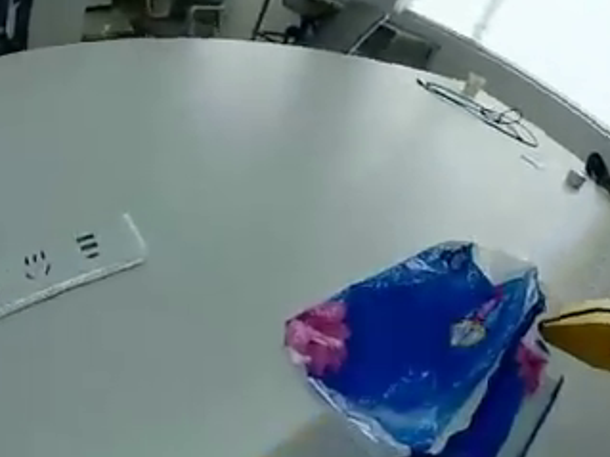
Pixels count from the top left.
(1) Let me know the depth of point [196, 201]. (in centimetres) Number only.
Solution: 33.3
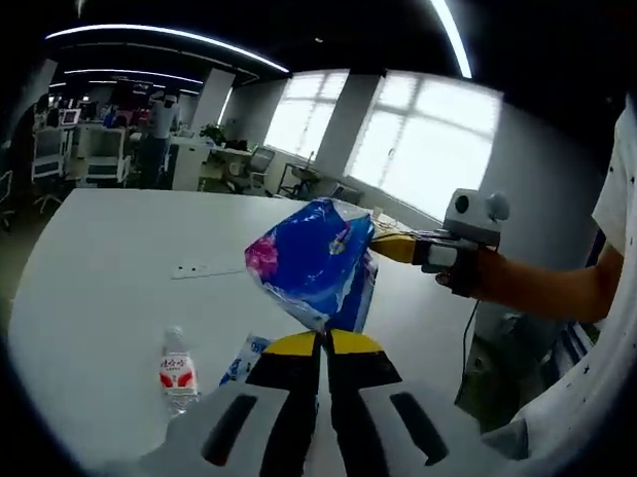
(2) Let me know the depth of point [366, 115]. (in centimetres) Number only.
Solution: 264.0
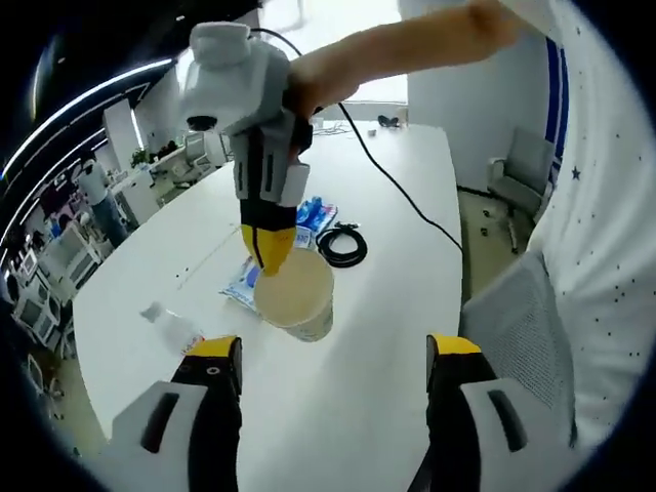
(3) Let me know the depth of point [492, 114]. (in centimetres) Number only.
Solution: 141.9
